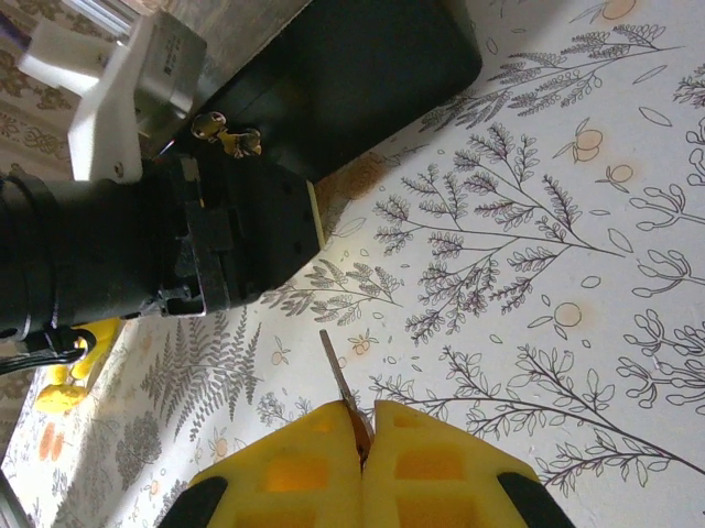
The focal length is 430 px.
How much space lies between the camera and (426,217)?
0.684 feet

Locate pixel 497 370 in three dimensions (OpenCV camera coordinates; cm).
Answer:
(5.4, 4.0, 16.3)

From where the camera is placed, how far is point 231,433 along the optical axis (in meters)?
0.256

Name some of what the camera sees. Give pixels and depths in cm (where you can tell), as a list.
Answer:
- key [336, 374]
- floral table [529, 219]: 17.3 cm

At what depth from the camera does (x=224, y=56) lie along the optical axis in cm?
20.8

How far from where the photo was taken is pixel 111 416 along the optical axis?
37.4cm

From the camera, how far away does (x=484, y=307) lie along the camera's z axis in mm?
174

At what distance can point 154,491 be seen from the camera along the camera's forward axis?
11.56 inches

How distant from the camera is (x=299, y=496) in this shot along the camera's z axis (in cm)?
6.0

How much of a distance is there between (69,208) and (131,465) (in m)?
0.259

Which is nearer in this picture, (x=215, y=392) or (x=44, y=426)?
(x=215, y=392)

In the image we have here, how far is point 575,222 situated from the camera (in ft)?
0.525

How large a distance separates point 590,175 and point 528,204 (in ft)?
0.081

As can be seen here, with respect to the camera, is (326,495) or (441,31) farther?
(441,31)

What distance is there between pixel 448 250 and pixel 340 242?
2.81 inches

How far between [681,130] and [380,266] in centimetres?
13.2

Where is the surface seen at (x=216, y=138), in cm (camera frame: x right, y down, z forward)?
(-6.9, -6.2, 21.1)

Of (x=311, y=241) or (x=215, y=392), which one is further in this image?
(x=215, y=392)
